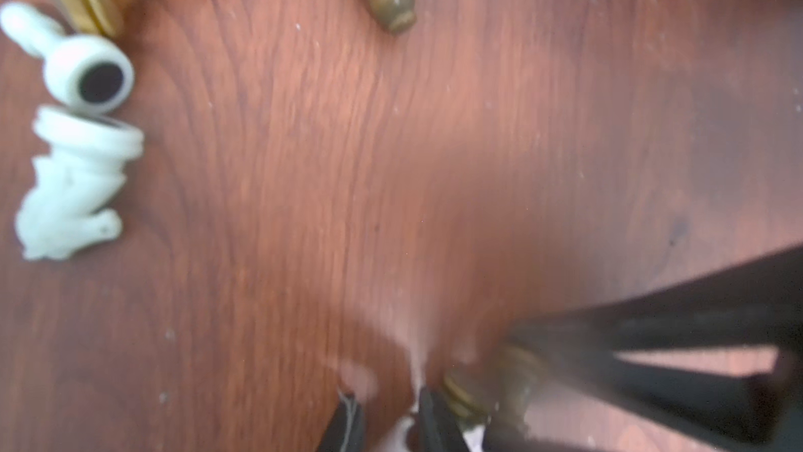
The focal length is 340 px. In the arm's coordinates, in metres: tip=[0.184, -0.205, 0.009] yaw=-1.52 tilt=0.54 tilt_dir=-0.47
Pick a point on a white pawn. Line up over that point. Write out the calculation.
White pawn: pixel (89, 73)
Where the gripper would land: (395, 392)
Error right in the image: about -0.068 m
Error up in the image: about 0.077 m
Image right, in the arm's axes = (cos(yaw), sin(yaw)) = (cos(-1.52), sin(-1.52)) = (0.051, -0.999)
Image up, in the arm's axes = (-sin(yaw), cos(yaw)) = (0.999, 0.051)
Move = error right * image right + error up * image up = -0.068 * (0.051, -0.999) + 0.077 * (0.999, 0.051) = (0.073, 0.072) m
Target = tip + move = (0.184, -0.205) + (0.073, 0.072) = (0.257, -0.133) m
Distance to move = sqrt(0.073^2 + 0.072^2) = 0.103 m
Lined up before moving (within 0.02 m)? 0.103 >= 0.02, so no
